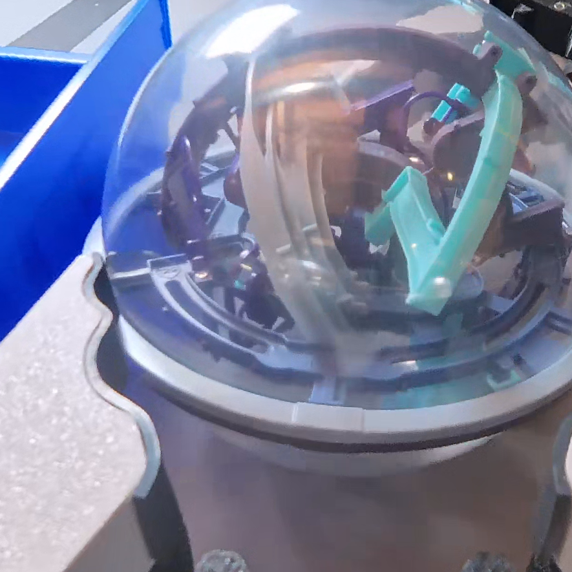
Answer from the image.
**Question:** Along the viewing direction, how far away is the spot at pixel x=81, y=355 (cm)? Roughly is fine. Tell me briefly.
**Answer:** About 10 cm.

**Question:** what depth is the spot at pixel x=90, y=304 at
Answer in cm. Roughly is fine. Tell me briefly.
**Answer:** Depth: 11 cm.

**Question:** I need to know: is the spot at pixel x=240, y=97 over 8 cm from the camera? Yes or no?
**Answer:** yes

**Question:** Give the 3D distance separating the spot at pixel x=212, y=357 and the spot at pixel x=145, y=311. Answer in cm. Roughly is fine. Tell me briefly.
**Answer:** Straight line: 2 cm.

**Question:** In this image, is the spot at pixel x=57, y=474 over 14 cm away from the camera? Yes or no?
**Answer:** no

**Question:** Is the spot at pixel x=27, y=254 nearer to the camera than the spot at pixel x=212, y=357, or the other way round? Tell me briefly.
**Answer:** The spot at pixel x=212, y=357, by the look of it.

**Question:** Determine the distance from the spot at pixel x=57, y=474 to the spot at pixel x=27, y=254. Answer in cm. Roughly is fine. Answer in a sentence.
**Answer:** My estimate is 12 cm.

**Question:** Say the depth of the spot at pixel x=145, y=311. Answer in cm. Roughly is fine. Tell me briefly.
**Answer:** Close to 12 cm.

